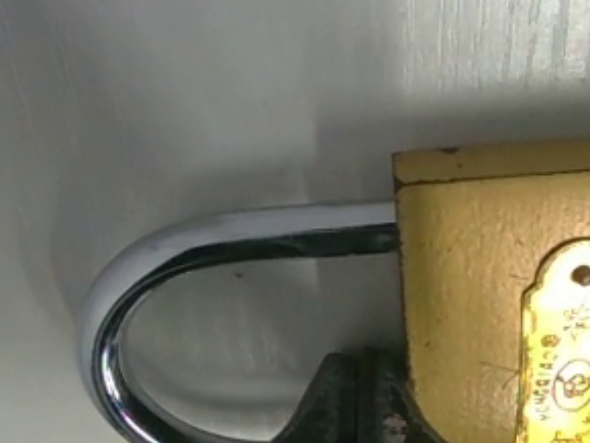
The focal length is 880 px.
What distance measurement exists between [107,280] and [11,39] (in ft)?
0.12

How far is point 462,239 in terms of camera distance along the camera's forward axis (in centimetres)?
11.1

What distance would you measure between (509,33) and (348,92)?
0.072 ft

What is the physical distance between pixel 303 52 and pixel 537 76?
31mm

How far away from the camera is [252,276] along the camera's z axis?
0.444 ft

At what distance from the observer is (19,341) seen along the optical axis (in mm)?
145

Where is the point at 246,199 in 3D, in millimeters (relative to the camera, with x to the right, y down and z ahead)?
(-7, -3, 128)

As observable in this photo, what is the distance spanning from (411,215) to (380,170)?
1.5 centimetres

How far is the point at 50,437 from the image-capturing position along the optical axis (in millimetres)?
159

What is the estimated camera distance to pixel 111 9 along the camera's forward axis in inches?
4.41

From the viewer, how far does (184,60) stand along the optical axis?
0.12m

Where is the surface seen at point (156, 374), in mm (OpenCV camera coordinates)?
(-23, 26, 148)

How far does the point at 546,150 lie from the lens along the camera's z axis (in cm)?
11.3

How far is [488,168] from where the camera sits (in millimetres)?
110

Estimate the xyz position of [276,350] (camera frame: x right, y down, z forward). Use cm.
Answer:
(-0.3, 2.1, 14.4)

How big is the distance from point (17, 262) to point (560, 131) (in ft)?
0.27

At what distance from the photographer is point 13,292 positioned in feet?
0.46

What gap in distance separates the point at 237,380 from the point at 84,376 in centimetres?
2.5
